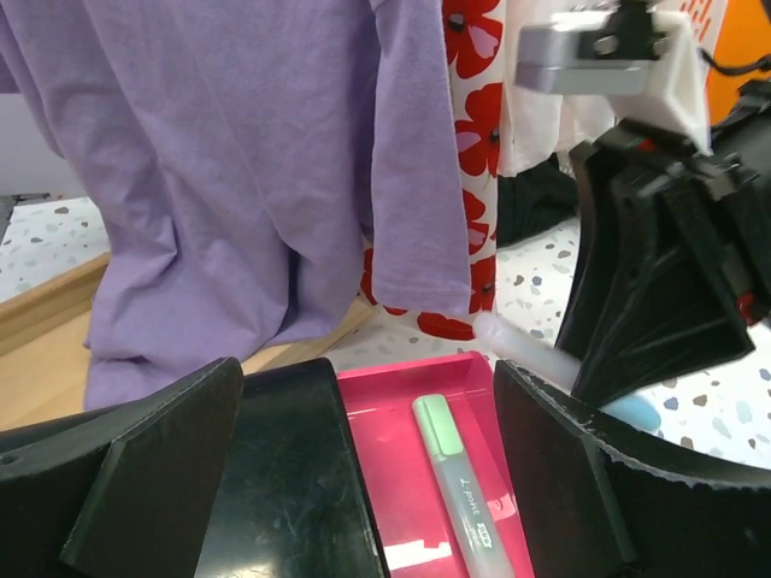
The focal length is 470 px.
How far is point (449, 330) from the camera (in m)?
0.400
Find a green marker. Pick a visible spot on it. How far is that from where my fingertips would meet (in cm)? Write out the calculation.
Where the fingertips would meet: at (367, 370), depth ≈ 14.8 cm
Green marker: at (458, 483), depth ≈ 27.2 cm
Ahead = object depth − fingertip depth = 27.2 − 14.8 = 12.4 cm
Right of the fingertips ≈ 4.6 cm
Down from the fingertips ≈ 8.6 cm
Total distance = √(ahead² + right² + down²) = √(12.4² + 4.6² + 8.6²) = 15.8 cm
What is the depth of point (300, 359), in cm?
45.5
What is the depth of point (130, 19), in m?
0.292
